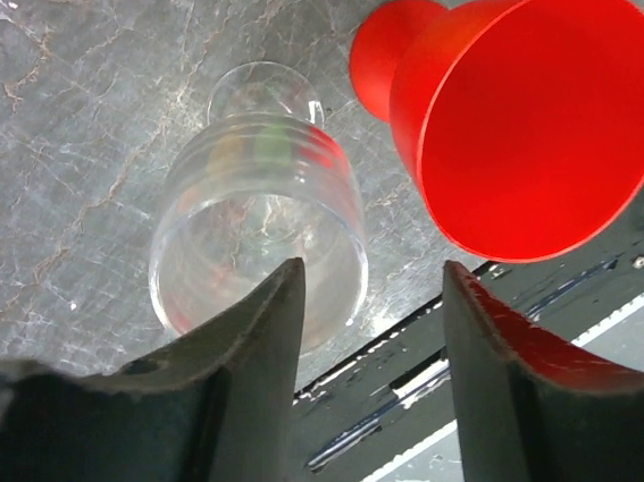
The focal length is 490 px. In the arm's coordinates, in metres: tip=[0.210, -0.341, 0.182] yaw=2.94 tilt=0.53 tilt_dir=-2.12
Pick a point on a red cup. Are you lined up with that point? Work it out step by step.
Red cup: pixel (515, 82)
Going straight down, the gripper lands at: (325, 139)
Gap right in the image ≈ 0.063 m
Gap up in the image ≈ 0.049 m
Image right, in the arm's axes = (cos(yaw), sin(yaw)) = (cos(2.94), sin(2.94)) = (-0.980, 0.200)
Image up, in the arm's axes = (-sin(yaw), cos(yaw)) = (-0.200, -0.980)
Move = gap right × image right + gap up × image up = 0.063 × (-0.980, 0.200) + 0.049 × (-0.200, -0.980) = (-0.072, -0.035) m
Goal = tip + move = (0.210, -0.341) + (-0.072, -0.035) = (0.138, -0.376) m
Distance to move = √((-0.072)² + (-0.035)²) = 0.080 m
Lined up (within 0.02 m)? 0.080 ≥ 0.02, so no
